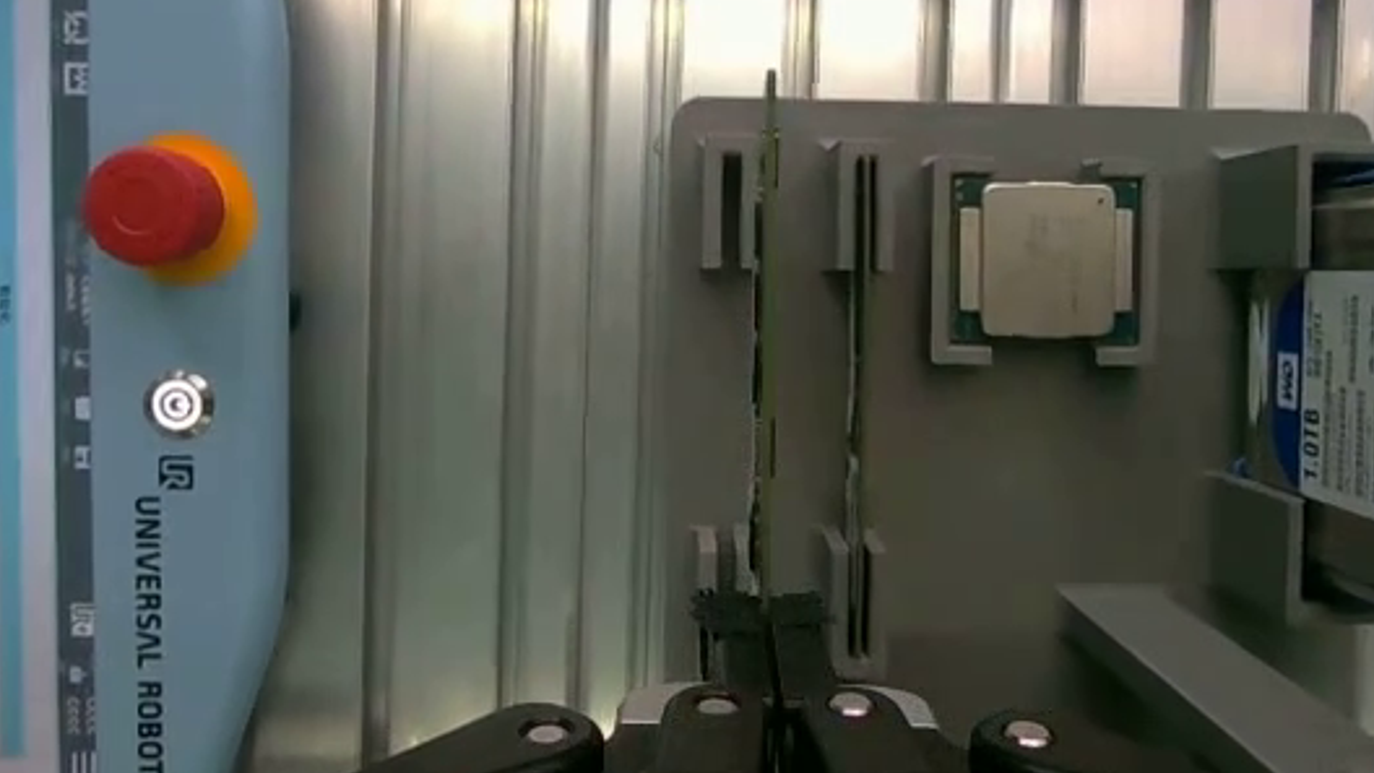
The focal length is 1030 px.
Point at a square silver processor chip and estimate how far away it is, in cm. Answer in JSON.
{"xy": [1047, 232], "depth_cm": 28.5}
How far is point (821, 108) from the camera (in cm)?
29.6
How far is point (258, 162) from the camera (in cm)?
26.0
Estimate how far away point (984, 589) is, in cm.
29.9
